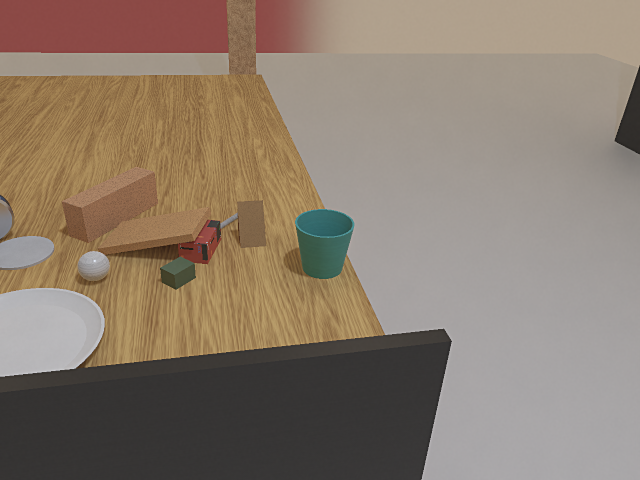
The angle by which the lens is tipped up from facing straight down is 60°.
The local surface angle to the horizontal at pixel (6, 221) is 89°.
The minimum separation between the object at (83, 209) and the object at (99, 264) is 89 millimeters.
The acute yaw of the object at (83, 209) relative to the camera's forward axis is 25°.
